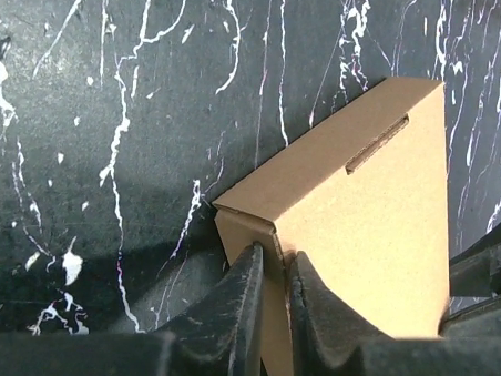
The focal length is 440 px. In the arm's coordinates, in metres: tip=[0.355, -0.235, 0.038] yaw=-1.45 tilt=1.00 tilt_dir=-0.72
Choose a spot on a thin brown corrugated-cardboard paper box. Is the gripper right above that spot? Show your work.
Thin brown corrugated-cardboard paper box: at (351, 195)
Spot straight below the gripper: (226, 241)
Offset right in the picture ≈ 0.037 m
Offset up in the picture ≈ 0.017 m
Picture right, in the arm's axes = (cos(yaw), sin(yaw)) = (cos(-1.45), sin(-1.45)) = (0.121, -0.993)
Picture up, in the arm's axes = (-sin(yaw), cos(yaw)) = (0.993, 0.121)
Move = offset right · picture right + offset up · picture up = 0.037 · (0.121, -0.993) + 0.017 · (0.993, 0.121) = (0.021, -0.035) m
New position = tip + move = (0.355, -0.235) + (0.021, -0.035) = (0.376, -0.270) m
Length of the move = √(0.021² + (-0.035)²) = 0.041 m
Lined up (within 0.02 m)? 0.041 ≥ 0.02, so no
